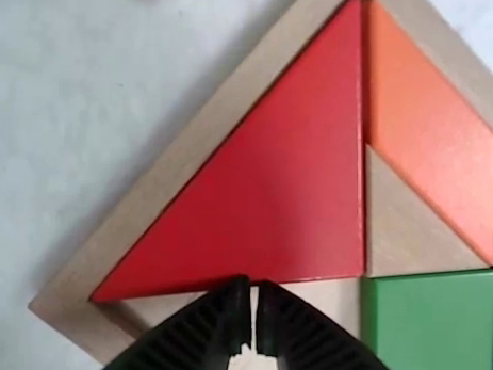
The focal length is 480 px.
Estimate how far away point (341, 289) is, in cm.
13.2
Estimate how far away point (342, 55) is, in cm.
11.7
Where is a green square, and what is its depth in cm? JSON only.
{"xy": [428, 332], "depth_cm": 13.0}
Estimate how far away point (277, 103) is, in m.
0.12
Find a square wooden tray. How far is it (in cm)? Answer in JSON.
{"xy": [62, 294], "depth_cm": 11.7}
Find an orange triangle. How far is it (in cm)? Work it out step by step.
Position in the image: (423, 139)
Edges: (393, 168), (467, 101)
Size in the image = sqrt((467 - 393)**2 + (168 - 101)**2) = 100 px
Real size ~ 2.5 cm
Distance = focal length * real size / size in the image = 480 * 2.5 / 100 = 12.0 cm
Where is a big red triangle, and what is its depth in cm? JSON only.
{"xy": [274, 203], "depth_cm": 12.0}
